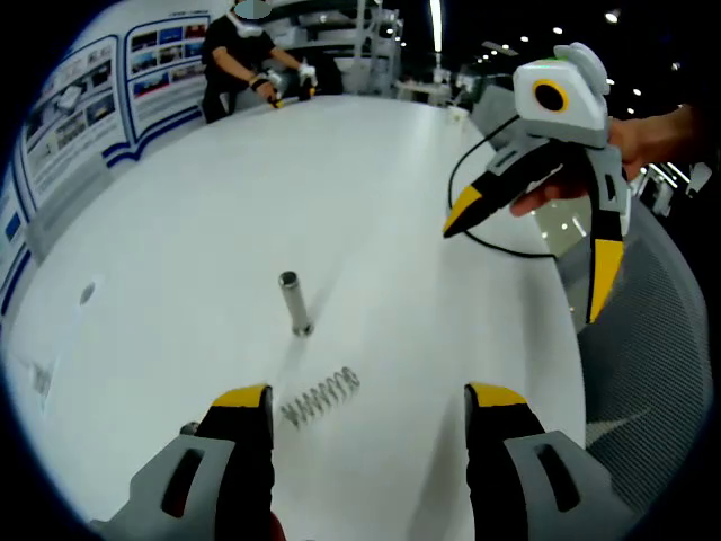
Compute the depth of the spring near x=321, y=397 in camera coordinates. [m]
0.140 metres
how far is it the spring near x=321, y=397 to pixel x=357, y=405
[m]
0.024 metres
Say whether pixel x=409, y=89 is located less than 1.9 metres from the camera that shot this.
no
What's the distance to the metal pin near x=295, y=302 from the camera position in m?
0.140 metres
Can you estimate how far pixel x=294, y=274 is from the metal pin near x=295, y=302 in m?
0.019 metres
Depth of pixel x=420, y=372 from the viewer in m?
0.156 metres
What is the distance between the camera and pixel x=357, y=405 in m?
0.138 metres
